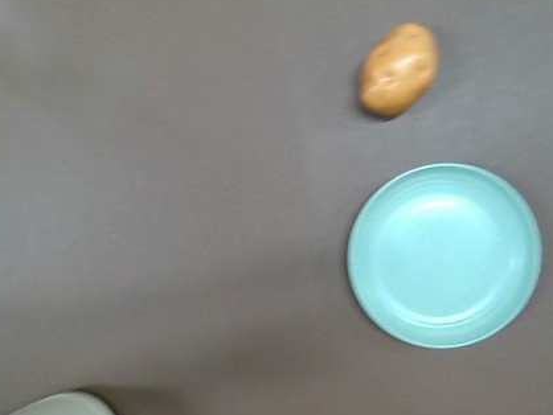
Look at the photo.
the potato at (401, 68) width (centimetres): 6.5
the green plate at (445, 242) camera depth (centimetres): 55.4
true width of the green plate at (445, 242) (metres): 0.202
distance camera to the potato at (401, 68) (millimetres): 493
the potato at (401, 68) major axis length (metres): 0.096
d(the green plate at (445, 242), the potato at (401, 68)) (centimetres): 18.7
